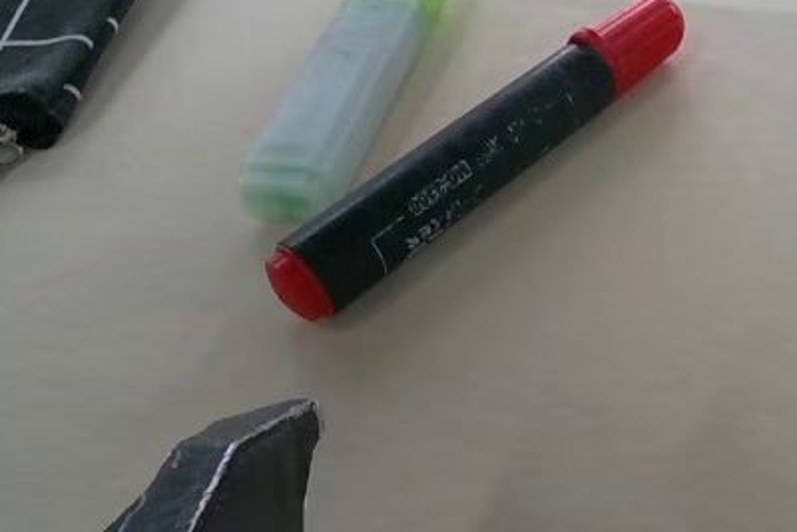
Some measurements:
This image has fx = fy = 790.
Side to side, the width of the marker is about two centimetres.
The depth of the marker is seventeen centimetres.
